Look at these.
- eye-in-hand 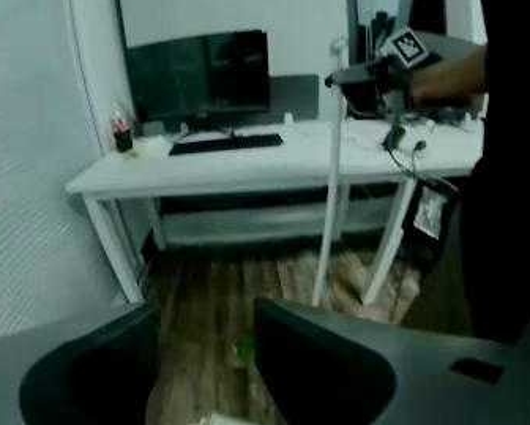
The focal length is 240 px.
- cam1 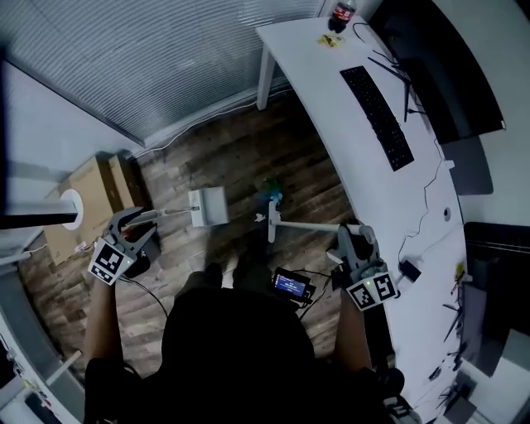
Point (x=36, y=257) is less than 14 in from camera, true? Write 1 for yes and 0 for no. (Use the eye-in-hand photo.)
0
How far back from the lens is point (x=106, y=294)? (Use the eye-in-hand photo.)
36.1 in
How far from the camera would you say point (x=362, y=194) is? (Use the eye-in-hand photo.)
72.4 in
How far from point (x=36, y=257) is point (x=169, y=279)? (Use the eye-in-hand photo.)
30.3 in
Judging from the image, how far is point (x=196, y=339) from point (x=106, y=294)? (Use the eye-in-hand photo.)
18.3 in
